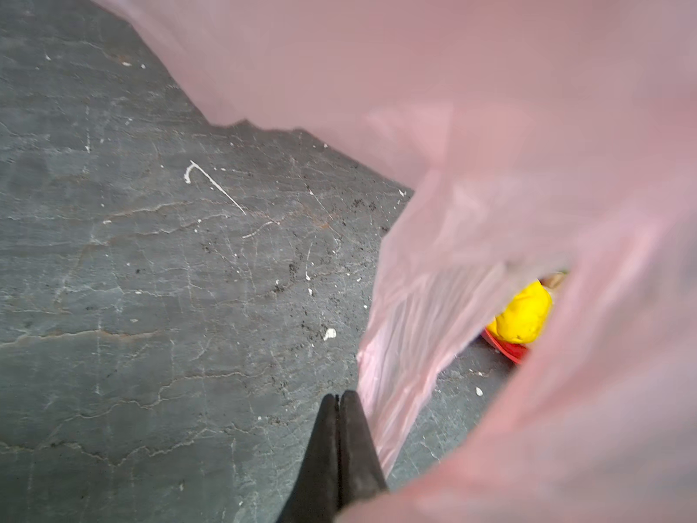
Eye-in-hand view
Query: Between the spot at pixel (363, 168) and the spot at pixel (273, 223), what's the distance (centimeters)?
Result: 15.0 centimetres.
Query: Depth reading at the spot at pixel (186, 352) (centimeters)?
Result: 20.2 centimetres.
Query: How far off is the spot at pixel (218, 229) from whoever took this picture (centimeters)?
Result: 25.0 centimetres.
Query: How far from the camera would you say the spot at pixel (252, 314) is (centimeters)?
Result: 23.2 centimetres.
Query: Relative to the camera, is the spot at pixel (363, 168) nearer than the spot at pixel (273, 223)? Write 1 for yes and 0 for no.
Result: 0
Query: Tell me the distance from the camera to the spot at pixel (191, 382). [centimeters]
Result: 19.6 centimetres.
